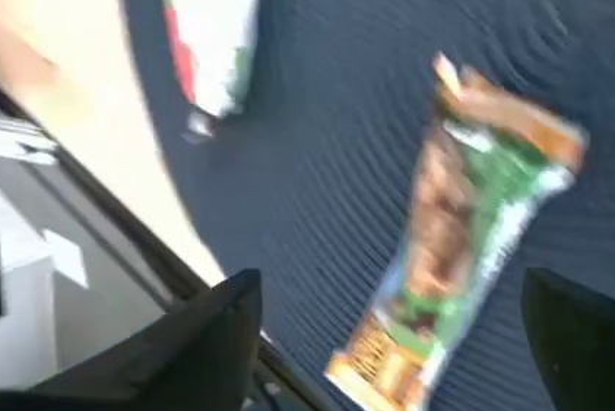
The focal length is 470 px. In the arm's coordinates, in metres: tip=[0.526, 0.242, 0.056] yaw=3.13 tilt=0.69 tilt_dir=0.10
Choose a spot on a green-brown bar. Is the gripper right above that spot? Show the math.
Green-brown bar: pixel (457, 255)
Where the gripper would land: (470, 223)
Offset right in the picture ≈ -0.002 m
Offset up in the picture ≈ -0.011 m
Picture right, in the arm's axes = (cos(yaw), sin(yaw)) = (cos(3.13), sin(3.13)) = (-1.000, 0.012)
Picture up, in the arm's axes = (-sin(yaw), cos(yaw)) = (-0.012, -1.000)
Move = offset right * picture right + offset up * picture up = -0.002 * (-1.000, 0.012) + (-0.011) * (-0.012, -1.000) = (0.002, 0.011) m
Goal = tip + move = (0.526, 0.242) + (0.002, 0.011) = (0.528, 0.253) m
Distance to move = sqrt(0.002^2 + 0.011^2) = 0.011 m
Lined up (within 0.02 m)? 0.011 < 0.02, so yes
